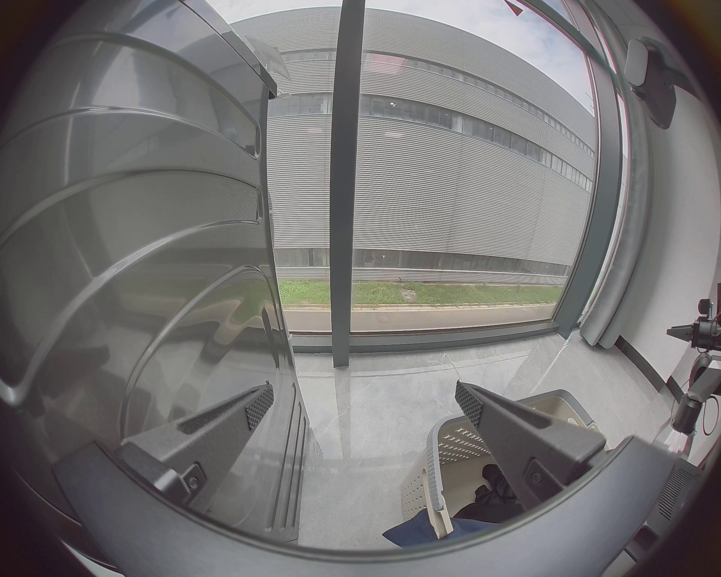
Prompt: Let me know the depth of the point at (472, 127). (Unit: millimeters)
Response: 534mm

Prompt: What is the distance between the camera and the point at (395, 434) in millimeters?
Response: 533mm

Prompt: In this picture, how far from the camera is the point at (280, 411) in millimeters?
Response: 297mm

